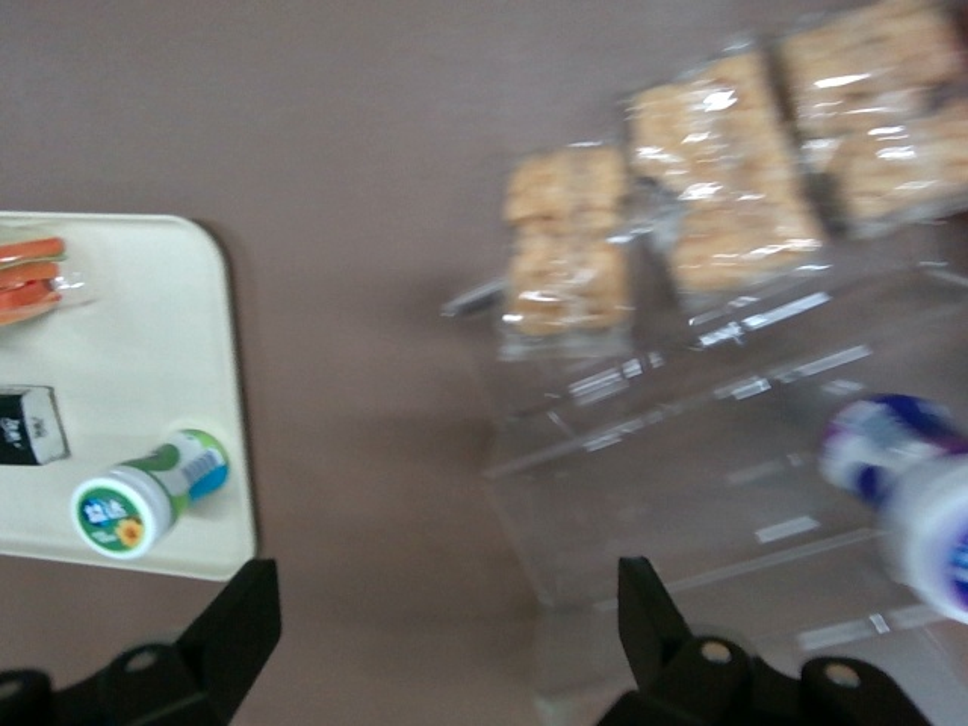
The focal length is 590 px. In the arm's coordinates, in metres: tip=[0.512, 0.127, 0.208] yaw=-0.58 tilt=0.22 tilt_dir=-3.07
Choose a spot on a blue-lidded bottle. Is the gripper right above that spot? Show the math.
Blue-lidded bottle: pixel (906, 486)
Spot straight below the gripper: (537, 359)
Error right in the image ≈ 0.141 m
Error up in the image ≈ -0.002 m
Image right, in the arm's axes = (cos(yaw), sin(yaw)) = (cos(-0.58), sin(-0.58)) = (0.836, -0.548)
Image up, in the arm's axes = (-sin(yaw), cos(yaw)) = (0.548, 0.836)
Move = error right × image right + error up × image up = 0.141 × (0.836, -0.548) + (-0.002) × (0.548, 0.836) = (0.117, -0.079) m
New position = tip + move = (0.512, 0.127) + (0.117, -0.079) = (0.629, 0.048) m
Length of the move = √(0.117² + (-0.079)²) = 0.141 m
Lined up (within 0.02 m)? 0.141 ≥ 0.02, so no
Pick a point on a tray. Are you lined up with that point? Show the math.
Tray: pixel (152, 335)
Spot straight below the gripper: (537, 359)
Error right in the image ≈ -0.264 m
Error up in the image ≈ 0.014 m
Image right, in the arm's axes = (cos(yaw), sin(yaw)) = (cos(-0.58), sin(-0.58)) = (0.836, -0.548)
Image up, in the arm's axes = (-sin(yaw), cos(yaw)) = (0.548, 0.836)
Move = error right × image right + error up × image up = -0.264 × (0.836, -0.548) + 0.014 × (0.548, 0.836) = (-0.213, 0.156) m
New position = tip + move = (0.512, 0.127) + (-0.213, 0.156) = (0.299, 0.283) m
Length of the move = √((-0.213)² + 0.156²) = 0.264 m
Lined up (within 0.02 m)? 0.264 ≥ 0.02, so no
